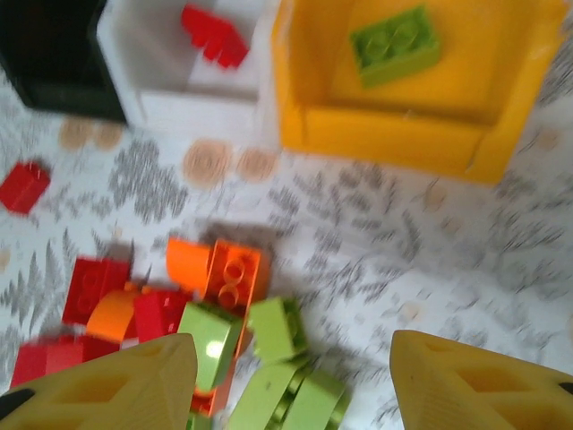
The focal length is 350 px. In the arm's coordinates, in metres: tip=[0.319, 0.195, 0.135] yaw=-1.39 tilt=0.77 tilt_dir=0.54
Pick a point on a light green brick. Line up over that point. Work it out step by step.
Light green brick: pixel (275, 322)
Where the gripper would land: (357, 328)
Gap right in the image ≈ -0.040 m
Gap up in the image ≈ 0.004 m
Image right, in the arm's axes = (cos(yaw), sin(yaw)) = (cos(-1.39), sin(-1.39)) = (0.180, -0.984)
Image up, in the arm's axes = (-sin(yaw), cos(yaw)) = (0.984, 0.180)
Move = gap right × image right + gap up × image up = -0.040 × (0.180, -0.984) + 0.004 × (0.984, 0.180) = (-0.003, 0.040) m
New position = tip + move = (0.319, 0.195) + (-0.003, 0.040) = (0.316, 0.235) m
Distance to move = √((-0.003)² + 0.040²) = 0.040 m
Lined up to begin with (within 0.02 m)? 0.040 ≥ 0.02, so no
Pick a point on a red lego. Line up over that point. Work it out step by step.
Red lego: pixel (27, 183)
Where the gripper would land: (357, 328)
Gap right in the image ≈ -0.274 m
Gap up in the image ≈ 0.119 m
Image right, in the arm's axes = (cos(yaw), sin(yaw)) = (cos(-1.39), sin(-1.39)) = (0.180, -0.984)
Image up, in the arm's axes = (-sin(yaw), cos(yaw)) = (0.984, 0.180)
Move = gap right × image right + gap up × image up = -0.274 × (0.180, -0.984) + 0.119 × (0.984, 0.180) = (0.068, 0.291) m
New position = tip + move = (0.319, 0.195) + (0.068, 0.291) = (0.387, 0.486) m
Distance to move = √(0.068² + 0.291²) = 0.299 m
Lined up to begin with (within 0.02 m)? 0.299 ≥ 0.02, so no
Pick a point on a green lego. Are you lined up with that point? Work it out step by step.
Green lego: pixel (398, 47)
Where the gripper would land: (357, 328)
Gap right in the image ≈ 0.039 m
Gap up in the image ≈ 0.164 m
Image right, in the arm's axes = (cos(yaw), sin(yaw)) = (cos(-1.39), sin(-1.39)) = (0.180, -0.984)
Image up, in the arm's axes = (-sin(yaw), cos(yaw)) = (0.984, 0.180)
Move = gap right × image right + gap up × image up = 0.039 × (0.180, -0.984) + 0.164 × (0.984, 0.180) = (0.168, -0.009) m
New position = tip + move = (0.319, 0.195) + (0.168, -0.009) = (0.487, 0.186) m
Distance to move = √(0.168² + (-0.009)²) = 0.168 m
Lined up (within 0.02 m)? 0.168 ≥ 0.02, so no
